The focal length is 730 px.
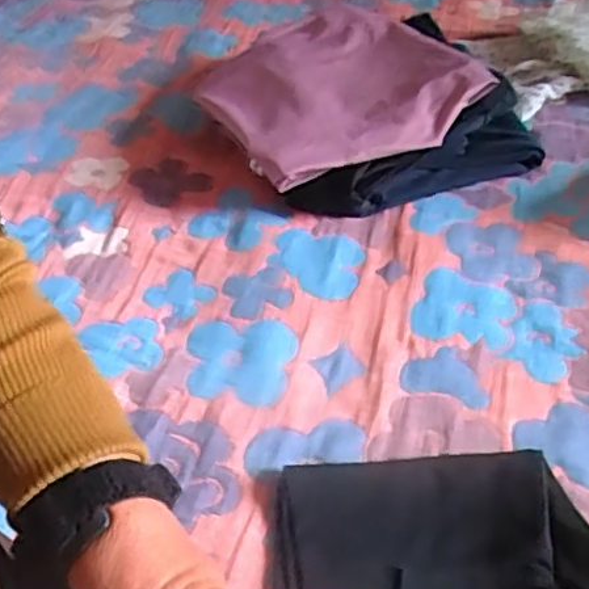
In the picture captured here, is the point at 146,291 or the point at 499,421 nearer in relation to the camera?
the point at 499,421

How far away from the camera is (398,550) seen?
46.4cm

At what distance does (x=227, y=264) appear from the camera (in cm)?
69.4

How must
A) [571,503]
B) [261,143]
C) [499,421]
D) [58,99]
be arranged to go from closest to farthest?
[571,503]
[499,421]
[261,143]
[58,99]

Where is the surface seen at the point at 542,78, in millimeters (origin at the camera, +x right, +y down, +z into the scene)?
(288, -252, 860)

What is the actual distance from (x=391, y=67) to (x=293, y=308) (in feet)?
1.039

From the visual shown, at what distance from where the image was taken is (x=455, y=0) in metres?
1.065

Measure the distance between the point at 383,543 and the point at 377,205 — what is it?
0.361m

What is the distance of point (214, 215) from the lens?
74.8 centimetres

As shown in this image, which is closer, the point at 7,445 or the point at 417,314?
the point at 7,445

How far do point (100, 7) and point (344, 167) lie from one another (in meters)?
0.648

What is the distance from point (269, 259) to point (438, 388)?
20.9cm

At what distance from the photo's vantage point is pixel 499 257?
2.234 ft

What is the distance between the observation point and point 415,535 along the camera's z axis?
46.8 cm

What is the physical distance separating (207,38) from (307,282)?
21.33 inches

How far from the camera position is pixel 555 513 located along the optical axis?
468 millimetres

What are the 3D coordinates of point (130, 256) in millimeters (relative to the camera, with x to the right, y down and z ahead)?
(-159, -37, 706)

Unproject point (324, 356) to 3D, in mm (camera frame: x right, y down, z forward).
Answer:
(24, 50, 596)

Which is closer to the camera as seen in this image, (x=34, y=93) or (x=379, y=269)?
(x=379, y=269)

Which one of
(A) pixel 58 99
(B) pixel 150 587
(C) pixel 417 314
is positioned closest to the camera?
(B) pixel 150 587

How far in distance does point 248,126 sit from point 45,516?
50.3 cm

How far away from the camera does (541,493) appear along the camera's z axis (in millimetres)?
477

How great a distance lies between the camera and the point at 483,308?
630 millimetres
